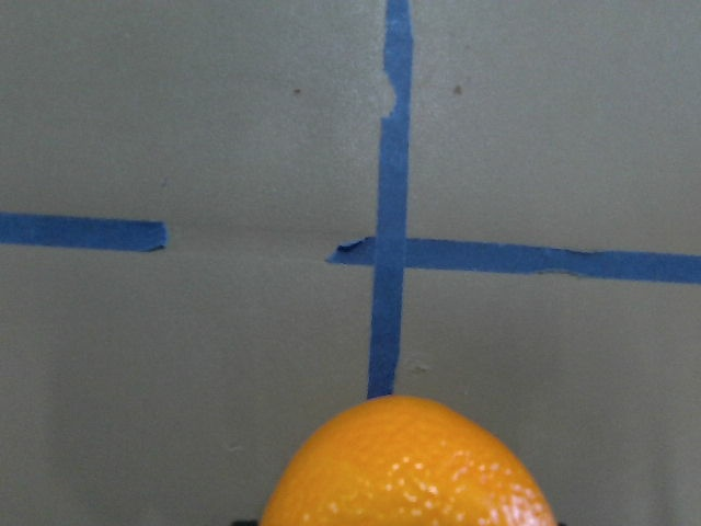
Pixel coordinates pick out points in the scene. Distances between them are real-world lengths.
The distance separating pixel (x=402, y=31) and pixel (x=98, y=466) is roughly 17.3 cm.
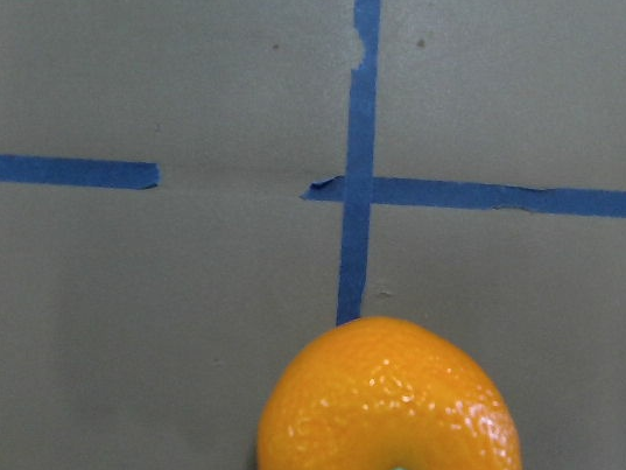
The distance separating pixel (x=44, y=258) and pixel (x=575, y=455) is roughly 20.0 cm.
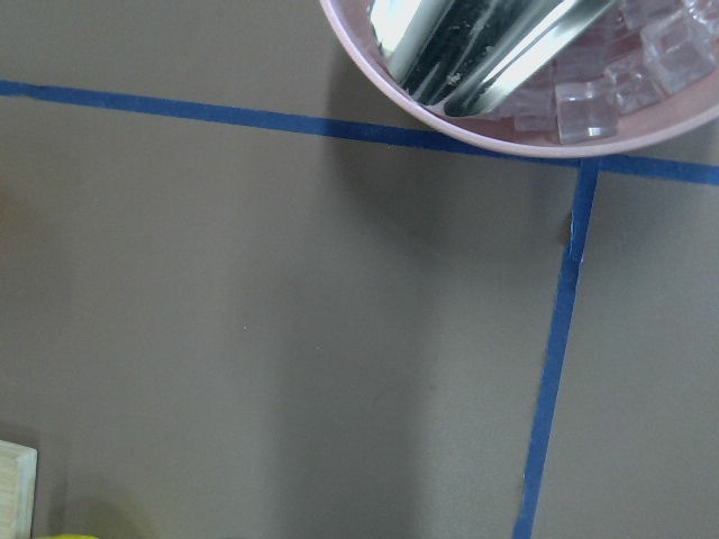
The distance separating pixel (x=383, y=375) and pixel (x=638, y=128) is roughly 18.2 cm.
